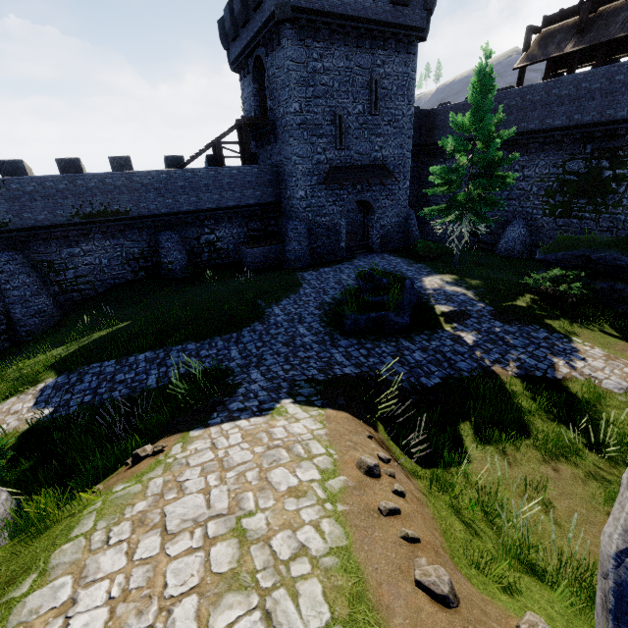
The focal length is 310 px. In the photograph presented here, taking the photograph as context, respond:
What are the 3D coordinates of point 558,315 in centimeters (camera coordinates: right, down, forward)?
(1020, 6, 1309)

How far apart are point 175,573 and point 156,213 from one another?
2156cm

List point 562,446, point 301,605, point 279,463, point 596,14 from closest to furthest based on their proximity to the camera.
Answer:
point 301,605 → point 279,463 → point 562,446 → point 596,14

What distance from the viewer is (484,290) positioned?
1574cm

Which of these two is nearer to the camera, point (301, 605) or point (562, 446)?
point (301, 605)

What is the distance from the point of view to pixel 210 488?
3.74 metres

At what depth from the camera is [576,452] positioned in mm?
6633

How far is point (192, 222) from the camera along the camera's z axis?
21.9 meters

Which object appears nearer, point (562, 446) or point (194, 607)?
point (194, 607)

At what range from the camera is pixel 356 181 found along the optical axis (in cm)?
2192

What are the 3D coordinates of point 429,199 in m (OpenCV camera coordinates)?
(10.63, -10.54, 28.94)

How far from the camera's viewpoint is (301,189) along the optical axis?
21.0 metres

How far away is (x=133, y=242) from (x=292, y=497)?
21.8 m

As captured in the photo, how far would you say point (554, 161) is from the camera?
1969cm

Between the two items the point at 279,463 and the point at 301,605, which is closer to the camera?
the point at 301,605

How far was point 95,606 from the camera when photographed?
2.39 metres

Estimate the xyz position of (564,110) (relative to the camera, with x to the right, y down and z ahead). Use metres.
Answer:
(14.57, -11.83, 18.25)

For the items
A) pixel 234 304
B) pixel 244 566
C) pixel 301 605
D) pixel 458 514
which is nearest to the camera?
pixel 301 605

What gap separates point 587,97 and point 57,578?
26609 millimetres

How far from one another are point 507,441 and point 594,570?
2.58 metres

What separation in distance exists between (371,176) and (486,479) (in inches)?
826

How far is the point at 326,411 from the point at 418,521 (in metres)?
2.79

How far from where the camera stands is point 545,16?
19.7 metres
